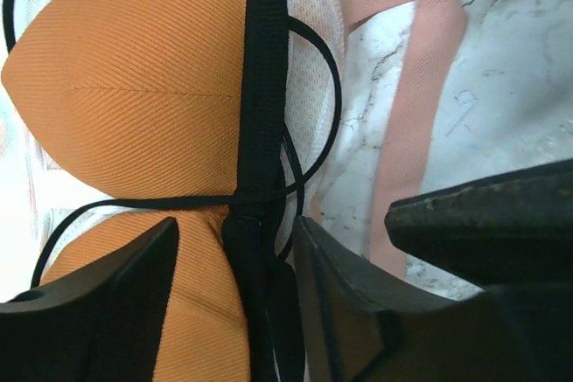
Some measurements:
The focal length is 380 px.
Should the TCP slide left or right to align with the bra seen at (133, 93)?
Left
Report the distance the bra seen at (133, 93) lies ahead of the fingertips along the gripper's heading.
4.1 cm
